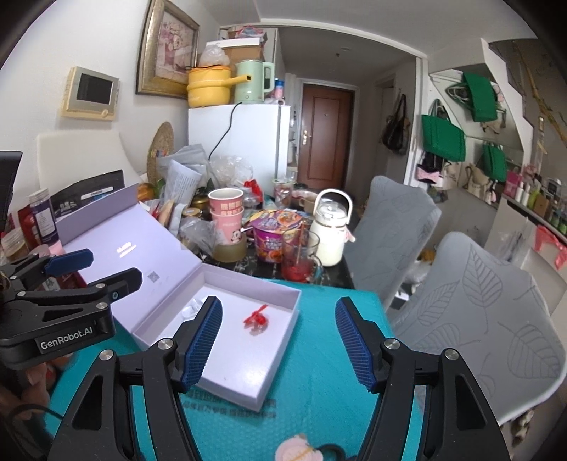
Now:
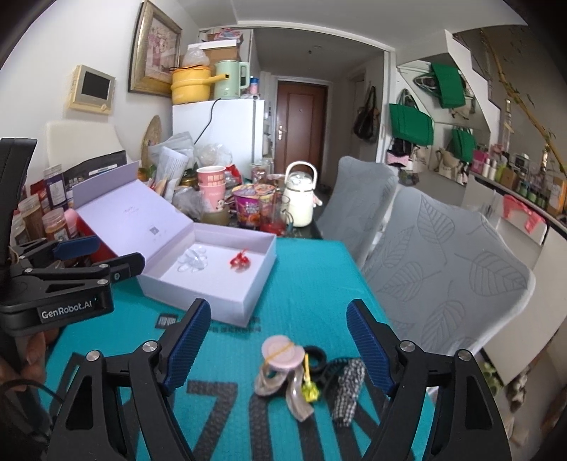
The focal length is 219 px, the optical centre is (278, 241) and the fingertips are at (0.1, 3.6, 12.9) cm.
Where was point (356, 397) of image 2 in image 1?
out of view
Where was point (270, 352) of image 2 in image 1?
[284, 458]
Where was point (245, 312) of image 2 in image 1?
[258, 393]
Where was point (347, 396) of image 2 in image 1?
out of view
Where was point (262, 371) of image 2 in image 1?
out of view
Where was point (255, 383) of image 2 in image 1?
out of view
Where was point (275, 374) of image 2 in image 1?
out of view
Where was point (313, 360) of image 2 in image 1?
[330, 457]
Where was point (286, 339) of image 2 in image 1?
[304, 443]
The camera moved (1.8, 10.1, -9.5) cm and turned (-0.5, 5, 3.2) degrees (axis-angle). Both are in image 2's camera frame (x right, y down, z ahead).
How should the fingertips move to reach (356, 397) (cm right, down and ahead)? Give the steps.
Match in image 1: out of view, so can't triangulate
Depth by eye ~ 21.2 cm
Right of the camera ~ 9.8 cm
Down from the camera ~ 19.7 cm
From the fingertips = (right, down, depth) - fingertips = (9.8, 19.7, 21.2) - (0.1, 3.6, 12.9) = (9.7, 16.1, 8.3) cm
Is that point where the fingertips would close? no
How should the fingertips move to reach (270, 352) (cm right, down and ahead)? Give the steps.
Match in image 1: (284, 458)
Lens distortion: too large to triangulate
Depth by eye ~ 24.9 cm
Right of the camera ~ -1.1 cm
Down from the camera ~ 13.8 cm
From the fingertips = (right, down, depth) - fingertips = (-1.1, 13.8, 24.9) - (0.1, 3.6, 12.9) = (-1.2, 10.2, 12.0) cm
Is that point where the fingertips would close? no
